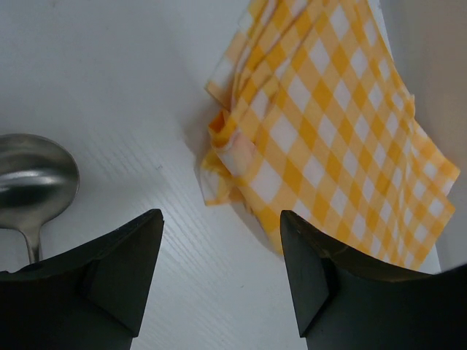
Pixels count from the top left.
Estimate the distance between the fingertips and the orange-and-white checked cloth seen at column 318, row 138. Reply in plain English. Answer: Estimated at 15.8 cm.
